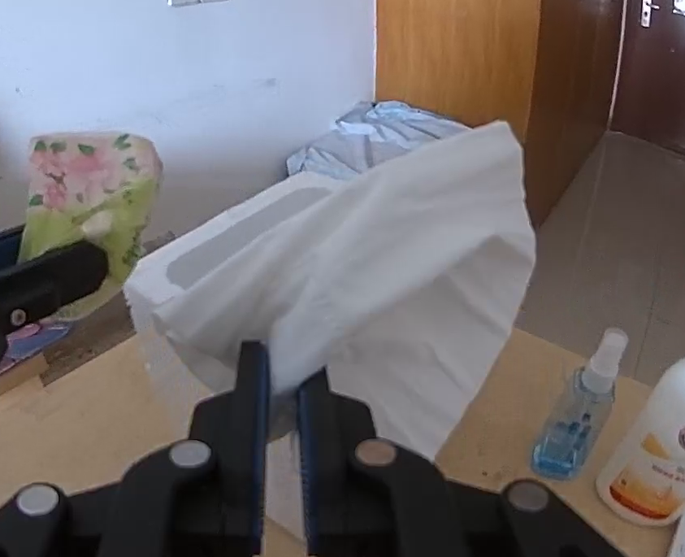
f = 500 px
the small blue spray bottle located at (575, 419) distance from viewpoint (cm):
30.9
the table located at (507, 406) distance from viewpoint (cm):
40.2
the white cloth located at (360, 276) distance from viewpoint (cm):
11.3
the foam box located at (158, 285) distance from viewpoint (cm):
26.2
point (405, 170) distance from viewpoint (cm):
12.6
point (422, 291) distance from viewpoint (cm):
12.2
